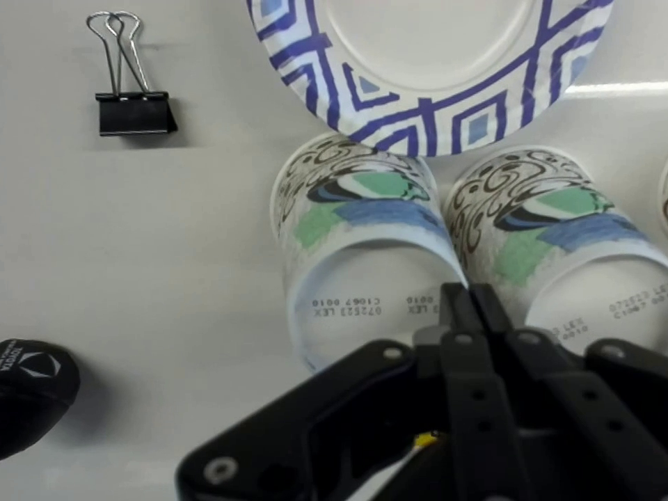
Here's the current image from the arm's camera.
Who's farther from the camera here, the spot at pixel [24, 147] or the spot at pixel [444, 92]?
the spot at pixel [24, 147]
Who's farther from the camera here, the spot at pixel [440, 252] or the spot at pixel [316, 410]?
the spot at pixel [440, 252]
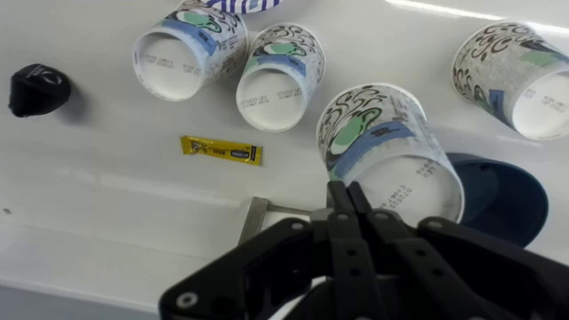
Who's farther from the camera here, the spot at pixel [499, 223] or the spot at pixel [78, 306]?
the spot at pixel [78, 306]
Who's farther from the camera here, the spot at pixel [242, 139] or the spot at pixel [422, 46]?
the spot at pixel [242, 139]
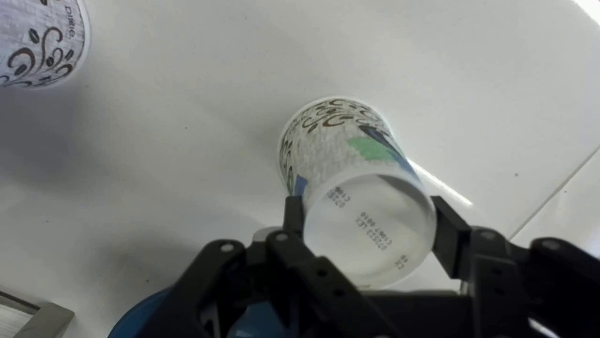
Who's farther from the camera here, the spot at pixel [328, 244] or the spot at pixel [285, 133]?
the spot at pixel [285, 133]
